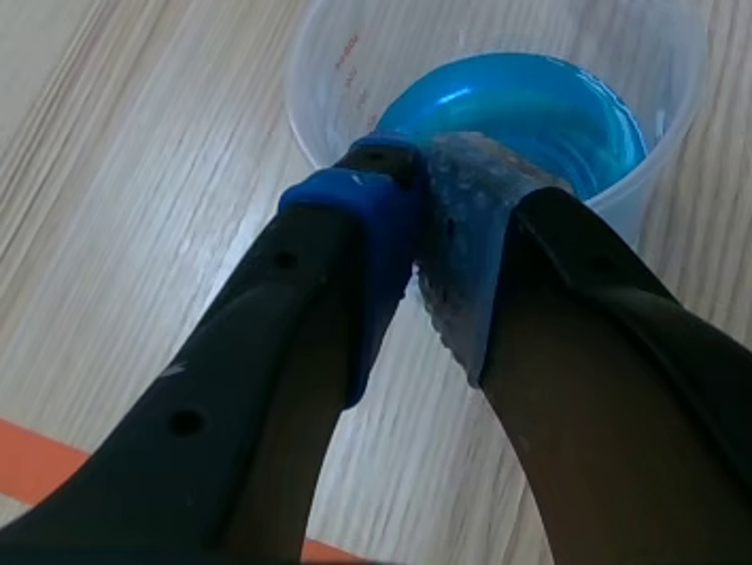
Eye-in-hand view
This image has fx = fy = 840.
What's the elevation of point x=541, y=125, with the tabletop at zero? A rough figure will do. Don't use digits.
twenty-eight millimetres
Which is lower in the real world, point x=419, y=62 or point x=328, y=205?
point x=419, y=62
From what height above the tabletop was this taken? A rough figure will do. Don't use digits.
two hundred thirty-seven millimetres
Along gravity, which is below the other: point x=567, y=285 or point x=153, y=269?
point x=153, y=269
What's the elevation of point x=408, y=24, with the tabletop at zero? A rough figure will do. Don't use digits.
sixty-one millimetres
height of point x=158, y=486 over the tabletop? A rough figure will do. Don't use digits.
one hundred seventy-six millimetres
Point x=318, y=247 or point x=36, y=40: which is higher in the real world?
point x=318, y=247
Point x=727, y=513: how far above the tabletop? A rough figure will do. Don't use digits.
one hundred sixty-three millimetres
